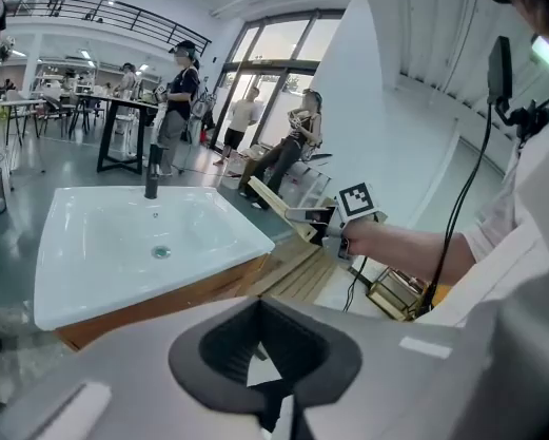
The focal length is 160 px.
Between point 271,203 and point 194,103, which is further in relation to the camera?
point 194,103

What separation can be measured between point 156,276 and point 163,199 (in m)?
0.320

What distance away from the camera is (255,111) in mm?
2654

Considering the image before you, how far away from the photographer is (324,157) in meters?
2.317

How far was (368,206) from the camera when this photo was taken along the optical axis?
26.5 centimetres

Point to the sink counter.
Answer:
(96, 267)

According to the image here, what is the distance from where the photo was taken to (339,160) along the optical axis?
2220 mm

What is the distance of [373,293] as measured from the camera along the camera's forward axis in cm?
186.0

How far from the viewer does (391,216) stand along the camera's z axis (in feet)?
6.376

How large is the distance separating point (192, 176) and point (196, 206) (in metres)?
1.763

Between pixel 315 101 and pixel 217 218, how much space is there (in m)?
1.891

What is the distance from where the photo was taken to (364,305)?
1.701 m

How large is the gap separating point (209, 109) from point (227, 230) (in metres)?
4.693

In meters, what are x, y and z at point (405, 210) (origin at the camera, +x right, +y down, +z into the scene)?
(1.766, -0.127, 1.842)

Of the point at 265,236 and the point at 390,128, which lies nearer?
the point at 265,236

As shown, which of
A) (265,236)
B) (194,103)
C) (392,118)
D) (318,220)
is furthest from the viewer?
(392,118)

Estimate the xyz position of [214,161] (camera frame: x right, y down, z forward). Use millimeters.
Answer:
(-1243, -1221, 3071)

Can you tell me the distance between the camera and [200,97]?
1.357 meters
